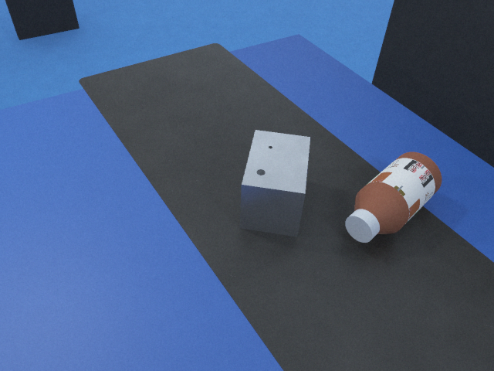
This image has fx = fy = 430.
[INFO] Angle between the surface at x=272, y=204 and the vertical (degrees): 0
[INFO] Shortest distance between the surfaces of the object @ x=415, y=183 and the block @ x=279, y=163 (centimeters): 4
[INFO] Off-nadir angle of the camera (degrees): 46
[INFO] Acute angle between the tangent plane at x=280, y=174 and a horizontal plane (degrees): 0
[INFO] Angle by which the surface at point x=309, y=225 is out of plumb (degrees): 90
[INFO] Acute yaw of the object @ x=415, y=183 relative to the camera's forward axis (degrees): 43
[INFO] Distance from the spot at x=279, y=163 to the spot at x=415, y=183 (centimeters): 14
